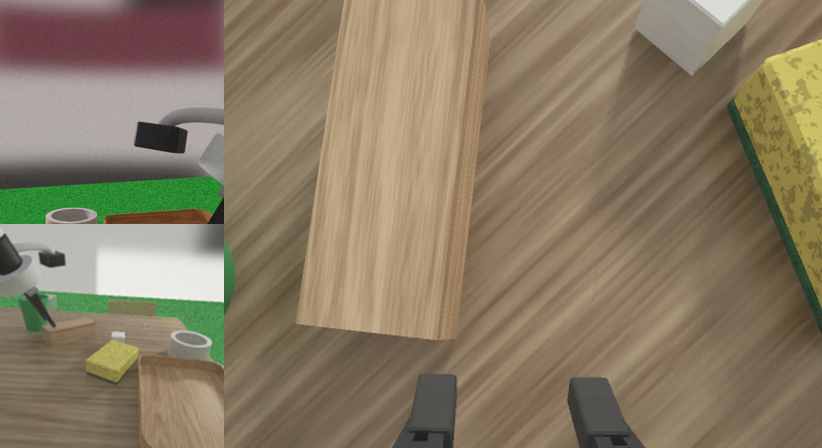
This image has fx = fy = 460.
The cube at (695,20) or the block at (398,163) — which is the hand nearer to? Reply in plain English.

The closer one is the block.

